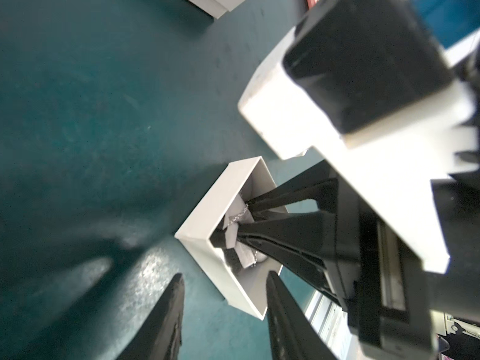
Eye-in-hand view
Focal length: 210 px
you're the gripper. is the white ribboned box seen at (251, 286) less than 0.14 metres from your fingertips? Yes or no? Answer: Yes.
